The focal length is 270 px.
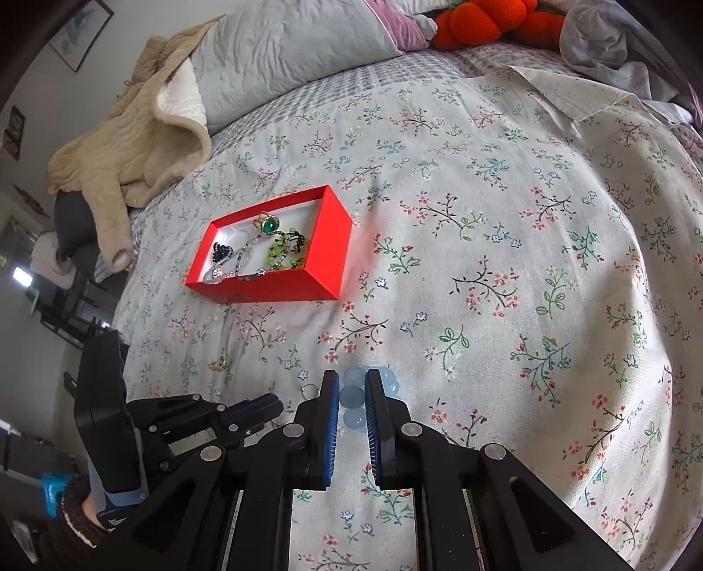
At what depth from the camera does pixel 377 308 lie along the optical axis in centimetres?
22.3

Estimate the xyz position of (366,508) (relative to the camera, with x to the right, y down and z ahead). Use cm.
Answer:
(1.0, 14.2, 15.6)

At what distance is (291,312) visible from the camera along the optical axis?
10.15 inches

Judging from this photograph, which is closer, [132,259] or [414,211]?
[414,211]

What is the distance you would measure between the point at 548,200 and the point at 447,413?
21.0 centimetres

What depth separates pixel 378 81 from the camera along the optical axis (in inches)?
14.32

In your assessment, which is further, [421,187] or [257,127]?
[257,127]

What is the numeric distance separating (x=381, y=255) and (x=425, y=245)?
40 mm

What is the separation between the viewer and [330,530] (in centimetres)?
15.5

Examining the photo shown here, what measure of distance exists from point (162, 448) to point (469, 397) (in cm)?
22.1

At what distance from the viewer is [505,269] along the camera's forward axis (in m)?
0.188

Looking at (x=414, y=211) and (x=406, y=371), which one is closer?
(x=406, y=371)

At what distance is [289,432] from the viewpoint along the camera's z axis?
0.246ft

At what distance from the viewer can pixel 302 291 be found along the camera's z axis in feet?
0.783

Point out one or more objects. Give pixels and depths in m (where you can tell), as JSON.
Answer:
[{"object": "beige jacket", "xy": [131, 144]}, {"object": "box", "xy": [324, 264], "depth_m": 0.223}, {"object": "orange plush toy", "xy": [479, 22]}, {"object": "pale blue bead bracelet", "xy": [352, 397]}]

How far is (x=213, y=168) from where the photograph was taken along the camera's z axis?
18.29 inches

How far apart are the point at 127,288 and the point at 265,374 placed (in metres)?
0.588

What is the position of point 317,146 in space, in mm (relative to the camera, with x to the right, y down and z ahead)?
(-58, -265, 381)
